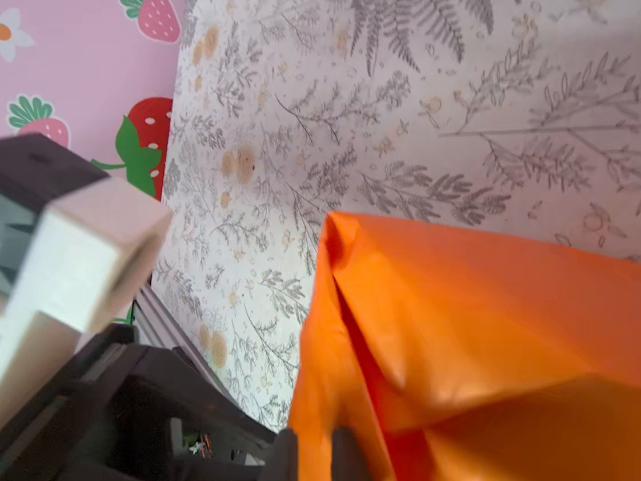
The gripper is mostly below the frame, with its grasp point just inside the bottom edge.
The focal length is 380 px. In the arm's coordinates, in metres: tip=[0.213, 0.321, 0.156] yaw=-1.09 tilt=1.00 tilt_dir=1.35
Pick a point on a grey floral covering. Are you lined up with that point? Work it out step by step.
Grey floral covering: pixel (589, 72)
Spot straight below the gripper: (322, 451)
Gap right in the picture ≈ 0.029 m
Gap up in the picture ≈ 0.131 m
Picture right, in the arm's axes = (cos(yaw), sin(yaw)) = (cos(-1.09), sin(-1.09)) = (0.462, -0.887)
Picture up, in the arm's axes = (-sin(yaw), cos(yaw)) = (0.887, 0.462)
Move = gap right × picture right + gap up × picture up = 0.029 × (0.462, -0.887) + 0.131 × (0.887, 0.462) = (0.130, 0.035) m
New position = tip + move = (0.213, 0.321) + (0.130, 0.035) = (0.343, 0.356) m
Length of the move = √(0.130² + 0.035²) = 0.135 m
Lined up (within 0.02 m)? 0.135 ≥ 0.02, so no
